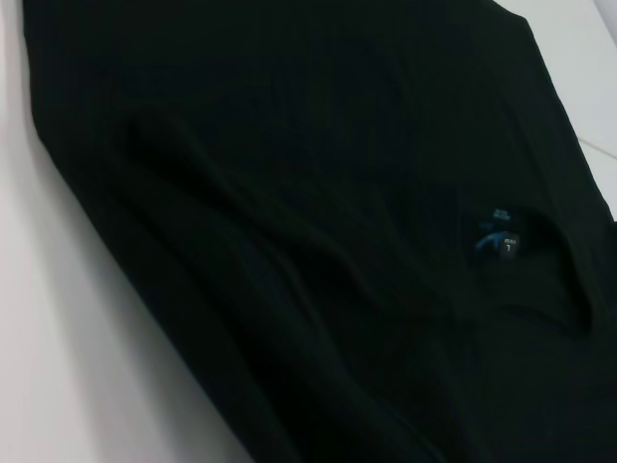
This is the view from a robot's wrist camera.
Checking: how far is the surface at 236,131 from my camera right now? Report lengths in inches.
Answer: Approx. 10.6 inches
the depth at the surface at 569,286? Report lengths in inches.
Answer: Approx. 16.1 inches
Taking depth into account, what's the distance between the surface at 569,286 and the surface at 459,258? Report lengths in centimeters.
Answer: Approx. 11.6 centimeters
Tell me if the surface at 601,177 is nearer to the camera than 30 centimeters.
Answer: No
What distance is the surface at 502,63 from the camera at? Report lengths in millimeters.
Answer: Approx. 507 millimeters
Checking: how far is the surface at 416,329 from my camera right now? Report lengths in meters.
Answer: Approx. 0.279 meters
